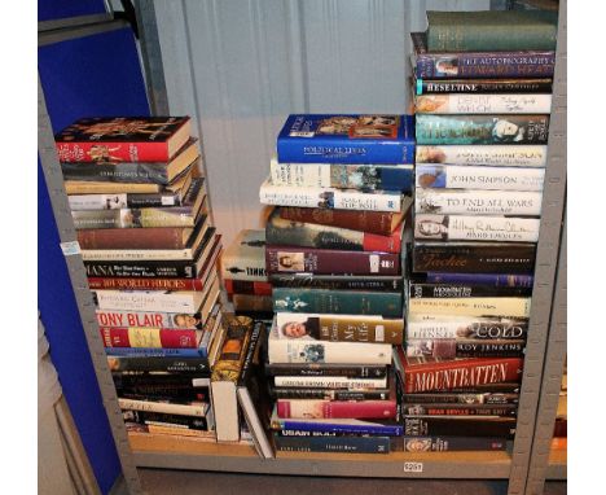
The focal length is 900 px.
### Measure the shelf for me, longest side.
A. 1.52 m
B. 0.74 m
B.

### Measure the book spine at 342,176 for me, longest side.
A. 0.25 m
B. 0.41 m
A.

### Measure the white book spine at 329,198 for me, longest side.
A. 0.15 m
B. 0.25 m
B.

